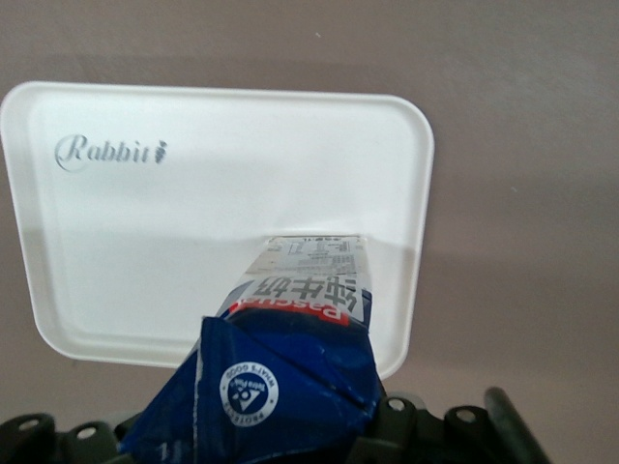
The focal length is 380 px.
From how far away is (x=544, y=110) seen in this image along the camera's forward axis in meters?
0.252

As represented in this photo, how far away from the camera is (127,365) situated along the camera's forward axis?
1.071 feet

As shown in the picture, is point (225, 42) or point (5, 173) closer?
point (225, 42)

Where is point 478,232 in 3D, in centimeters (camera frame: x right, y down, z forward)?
(12.4, -0.1, 27.8)

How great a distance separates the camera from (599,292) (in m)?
0.285

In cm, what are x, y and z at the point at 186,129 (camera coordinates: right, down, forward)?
(-9.0, -7.5, 26.6)

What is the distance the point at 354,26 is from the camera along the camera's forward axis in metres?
0.245

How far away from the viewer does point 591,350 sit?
0.298 meters

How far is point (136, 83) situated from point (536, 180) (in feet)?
0.958

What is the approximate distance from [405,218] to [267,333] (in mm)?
189

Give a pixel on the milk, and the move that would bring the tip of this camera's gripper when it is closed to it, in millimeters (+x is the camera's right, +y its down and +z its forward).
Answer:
(291, 367), offset (5, -24, -63)

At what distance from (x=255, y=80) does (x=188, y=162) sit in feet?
0.250

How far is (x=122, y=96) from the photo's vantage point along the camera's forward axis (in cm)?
26.3

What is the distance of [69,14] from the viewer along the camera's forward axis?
9.96 inches

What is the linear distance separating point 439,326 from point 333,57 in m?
0.218

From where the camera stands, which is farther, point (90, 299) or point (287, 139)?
point (90, 299)

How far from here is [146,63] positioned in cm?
25.9

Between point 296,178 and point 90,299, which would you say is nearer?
point 296,178
